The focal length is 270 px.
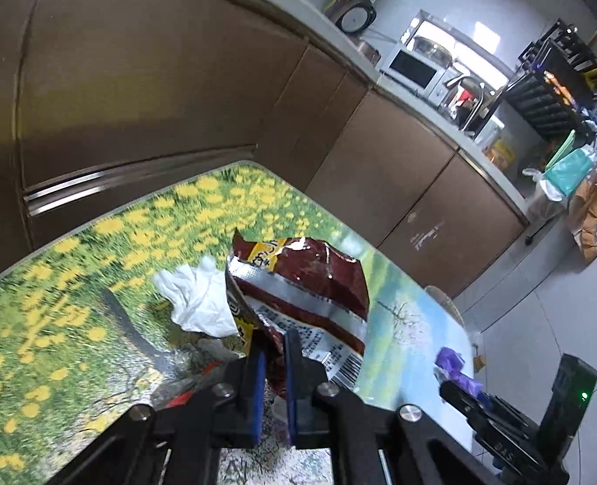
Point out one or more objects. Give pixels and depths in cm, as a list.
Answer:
- dark red snack bag (302, 291): 12.5 cm
- crumpled white tissue (203, 302): 19.1 cm
- microwave (411, 70): 127.4 cm

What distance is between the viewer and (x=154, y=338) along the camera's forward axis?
189mm

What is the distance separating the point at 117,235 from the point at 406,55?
1752mm

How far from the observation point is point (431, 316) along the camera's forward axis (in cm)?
43.0

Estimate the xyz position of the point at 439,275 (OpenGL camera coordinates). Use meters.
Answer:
(0.660, -0.140, -1.131)

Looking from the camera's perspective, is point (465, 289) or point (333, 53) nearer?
point (333, 53)

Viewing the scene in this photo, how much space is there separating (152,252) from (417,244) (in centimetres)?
112.8

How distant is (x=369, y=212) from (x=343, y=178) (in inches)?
7.61

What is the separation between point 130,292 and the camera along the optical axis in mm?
206

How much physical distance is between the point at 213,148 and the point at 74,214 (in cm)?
32.5

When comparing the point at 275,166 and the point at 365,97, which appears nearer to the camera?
the point at 275,166

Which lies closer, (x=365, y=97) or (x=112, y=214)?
(x=112, y=214)

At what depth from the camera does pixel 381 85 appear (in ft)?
3.173

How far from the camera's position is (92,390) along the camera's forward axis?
13.0 cm

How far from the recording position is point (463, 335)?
0.444m

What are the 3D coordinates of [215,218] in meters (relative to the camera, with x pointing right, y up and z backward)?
(-0.107, 0.033, -0.337)

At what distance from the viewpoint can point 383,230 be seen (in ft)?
3.938

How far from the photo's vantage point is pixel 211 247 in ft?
0.976
